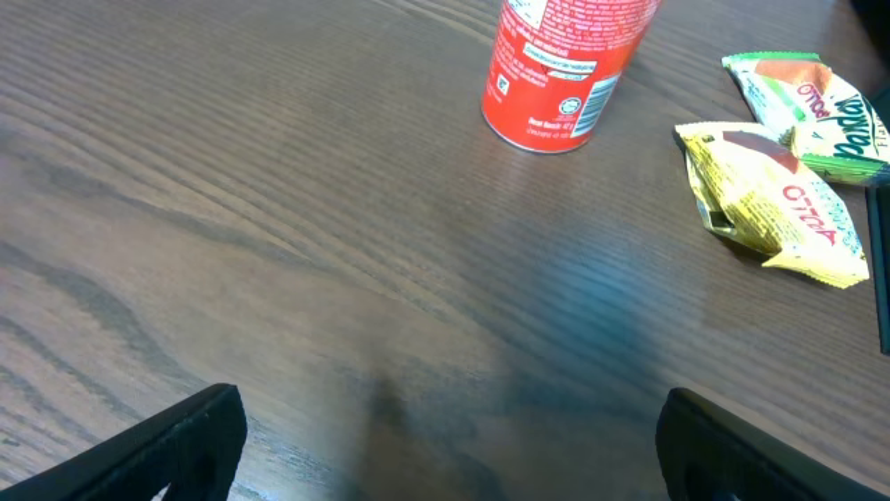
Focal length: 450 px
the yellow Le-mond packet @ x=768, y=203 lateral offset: 5.9 inches right.
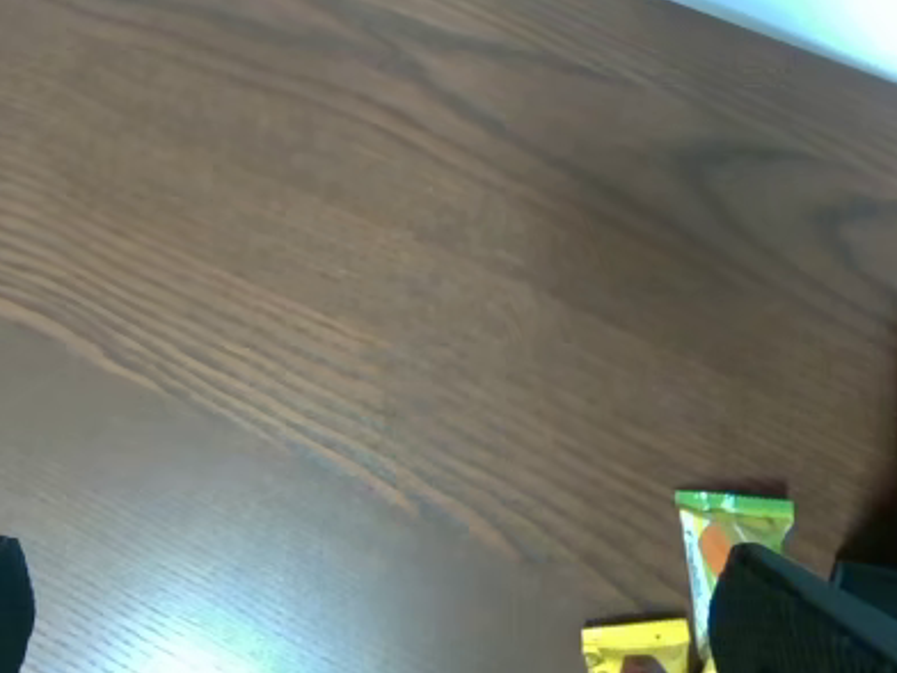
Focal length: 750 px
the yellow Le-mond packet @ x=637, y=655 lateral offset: 5.5 inches right.
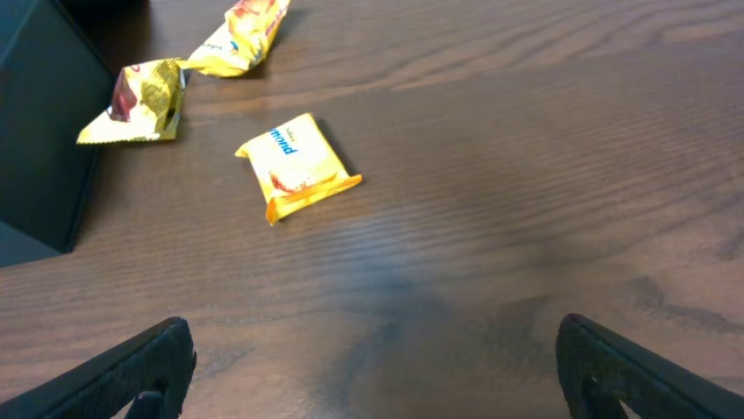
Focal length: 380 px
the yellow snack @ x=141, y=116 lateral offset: 6.3 inches left.
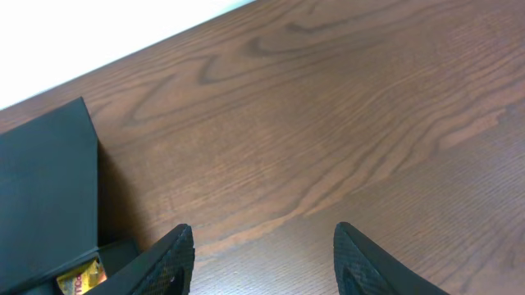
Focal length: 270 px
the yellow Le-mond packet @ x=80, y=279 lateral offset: 9.3 inches left.
